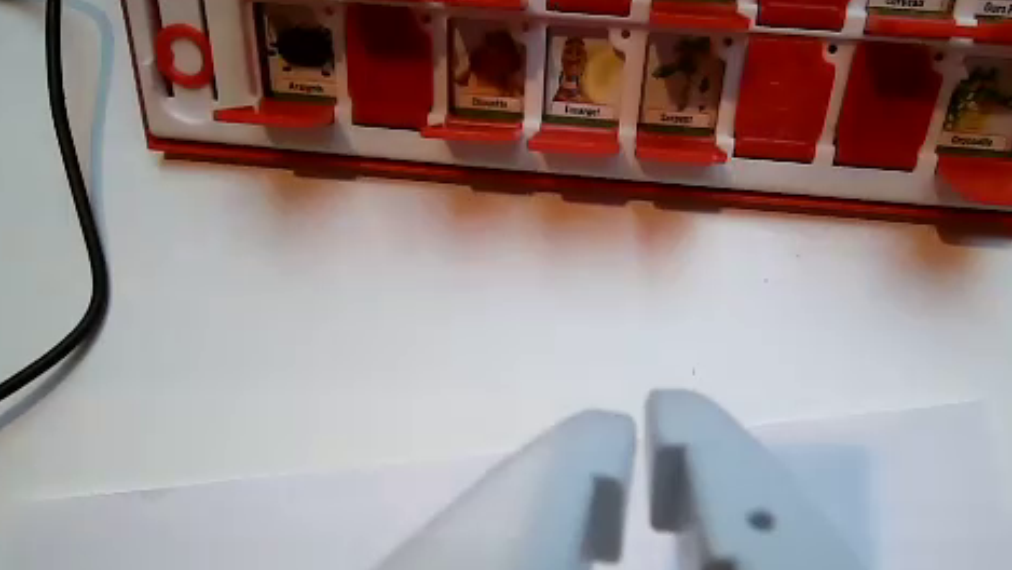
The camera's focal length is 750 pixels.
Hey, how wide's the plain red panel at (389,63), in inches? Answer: 1.1 in
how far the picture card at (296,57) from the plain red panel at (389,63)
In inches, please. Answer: 1.2 in
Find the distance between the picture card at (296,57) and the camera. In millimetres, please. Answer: 240 mm
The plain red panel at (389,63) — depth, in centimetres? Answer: 23.8 cm
